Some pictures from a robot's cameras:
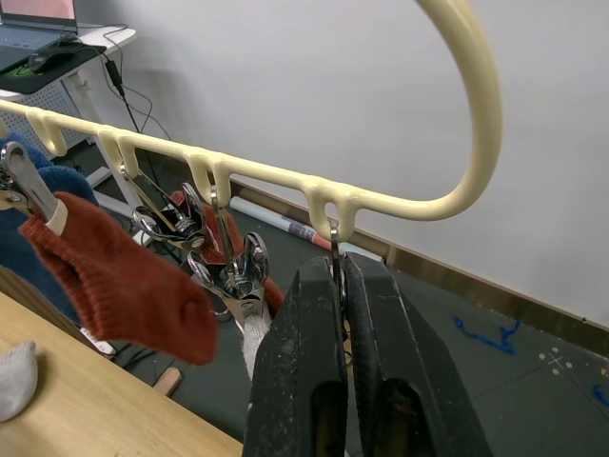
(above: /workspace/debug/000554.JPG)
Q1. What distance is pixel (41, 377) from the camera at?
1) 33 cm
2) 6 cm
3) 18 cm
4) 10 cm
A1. 1) 33 cm

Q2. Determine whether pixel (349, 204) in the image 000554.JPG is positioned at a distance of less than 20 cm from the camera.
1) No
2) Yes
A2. 2) Yes

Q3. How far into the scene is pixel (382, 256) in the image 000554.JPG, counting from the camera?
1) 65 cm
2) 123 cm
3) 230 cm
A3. 2) 123 cm

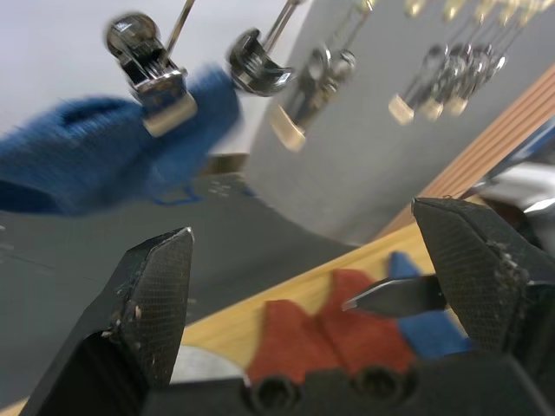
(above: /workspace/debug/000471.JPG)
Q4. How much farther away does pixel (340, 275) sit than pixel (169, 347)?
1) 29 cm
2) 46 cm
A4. 1) 29 cm

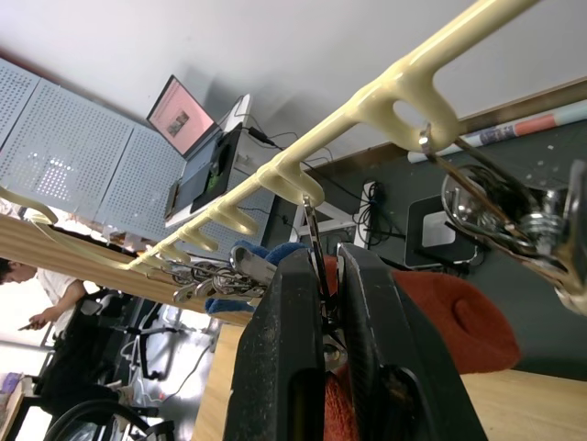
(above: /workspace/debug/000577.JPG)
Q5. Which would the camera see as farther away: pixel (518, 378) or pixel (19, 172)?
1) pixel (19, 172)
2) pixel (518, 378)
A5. 1) pixel (19, 172)

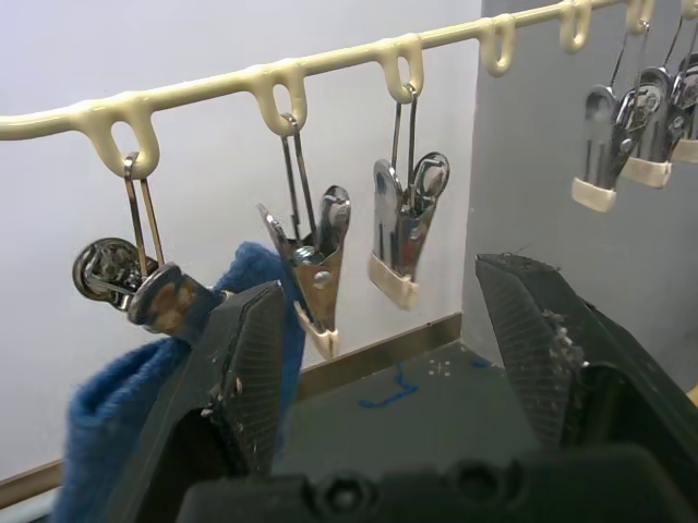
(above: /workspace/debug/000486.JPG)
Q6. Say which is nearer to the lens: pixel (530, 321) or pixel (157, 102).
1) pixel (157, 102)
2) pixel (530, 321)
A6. 2) pixel (530, 321)

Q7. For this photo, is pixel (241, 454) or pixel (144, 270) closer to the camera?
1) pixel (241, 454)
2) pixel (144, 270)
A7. 1) pixel (241, 454)

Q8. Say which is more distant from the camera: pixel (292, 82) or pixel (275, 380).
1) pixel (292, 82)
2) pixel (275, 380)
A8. 1) pixel (292, 82)

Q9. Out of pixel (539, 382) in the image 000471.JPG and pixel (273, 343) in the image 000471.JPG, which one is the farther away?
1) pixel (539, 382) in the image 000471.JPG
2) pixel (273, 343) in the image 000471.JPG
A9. 2) pixel (273, 343) in the image 000471.JPG

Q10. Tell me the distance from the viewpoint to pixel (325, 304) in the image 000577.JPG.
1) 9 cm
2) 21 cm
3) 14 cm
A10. 1) 9 cm

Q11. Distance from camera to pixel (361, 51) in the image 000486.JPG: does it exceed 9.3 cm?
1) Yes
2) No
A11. 1) Yes

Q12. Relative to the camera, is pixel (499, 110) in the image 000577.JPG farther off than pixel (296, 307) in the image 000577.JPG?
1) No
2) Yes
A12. 2) Yes

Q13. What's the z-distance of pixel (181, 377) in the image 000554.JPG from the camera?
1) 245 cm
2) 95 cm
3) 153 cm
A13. 2) 95 cm

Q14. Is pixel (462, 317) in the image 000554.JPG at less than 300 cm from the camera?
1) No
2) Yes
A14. 2) Yes

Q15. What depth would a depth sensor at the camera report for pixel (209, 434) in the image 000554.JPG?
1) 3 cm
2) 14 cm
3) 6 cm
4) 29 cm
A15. 4) 29 cm

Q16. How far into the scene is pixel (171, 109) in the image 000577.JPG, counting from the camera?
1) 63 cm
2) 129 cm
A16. 2) 129 cm

